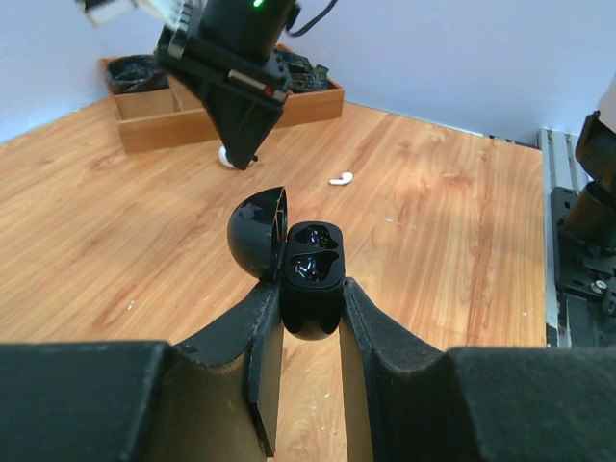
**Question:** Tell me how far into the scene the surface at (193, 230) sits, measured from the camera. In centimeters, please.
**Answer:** 41.3

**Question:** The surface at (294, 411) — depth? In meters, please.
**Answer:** 0.277

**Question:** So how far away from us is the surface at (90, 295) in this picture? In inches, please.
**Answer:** 13.4

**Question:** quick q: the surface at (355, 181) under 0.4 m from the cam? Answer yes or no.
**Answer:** No.

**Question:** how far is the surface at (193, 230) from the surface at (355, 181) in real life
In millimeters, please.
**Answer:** 219

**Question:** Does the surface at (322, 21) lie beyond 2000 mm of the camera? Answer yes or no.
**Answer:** No.

